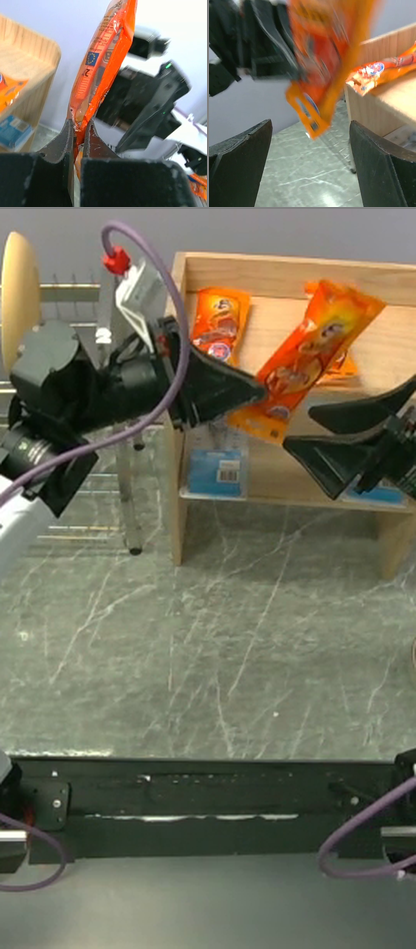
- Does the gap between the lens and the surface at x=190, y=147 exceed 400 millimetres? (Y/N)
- Y
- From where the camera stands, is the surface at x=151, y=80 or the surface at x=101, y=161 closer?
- the surface at x=101, y=161
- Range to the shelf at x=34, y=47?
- 386 millimetres
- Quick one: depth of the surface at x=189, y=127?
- 405 millimetres
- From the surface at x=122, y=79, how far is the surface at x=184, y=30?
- 504 millimetres
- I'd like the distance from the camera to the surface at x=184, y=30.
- 631 millimetres
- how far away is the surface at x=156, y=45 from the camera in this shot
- 248 millimetres
